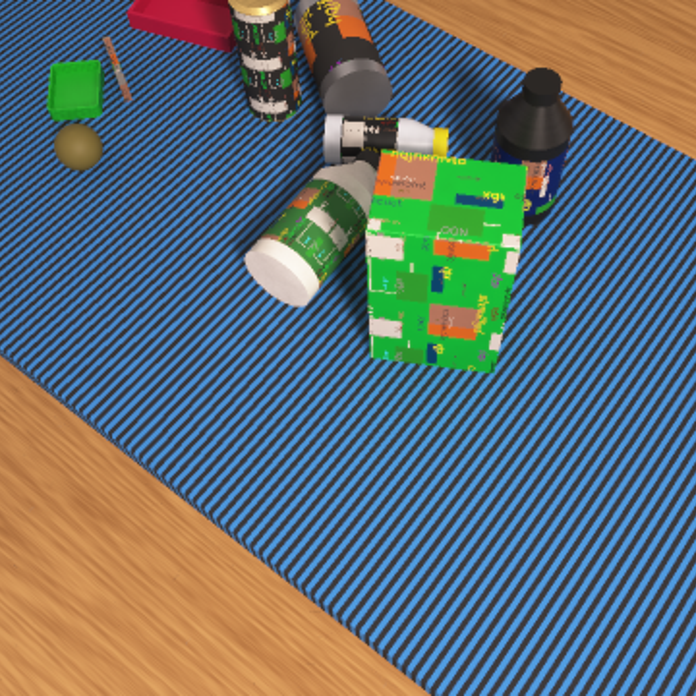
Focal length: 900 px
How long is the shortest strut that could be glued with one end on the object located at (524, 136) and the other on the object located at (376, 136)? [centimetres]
4
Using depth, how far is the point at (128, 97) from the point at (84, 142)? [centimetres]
10
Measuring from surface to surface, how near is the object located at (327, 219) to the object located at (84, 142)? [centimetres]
19
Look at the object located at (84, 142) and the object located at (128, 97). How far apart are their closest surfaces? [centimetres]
6
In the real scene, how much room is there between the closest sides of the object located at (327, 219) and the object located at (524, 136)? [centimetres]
9
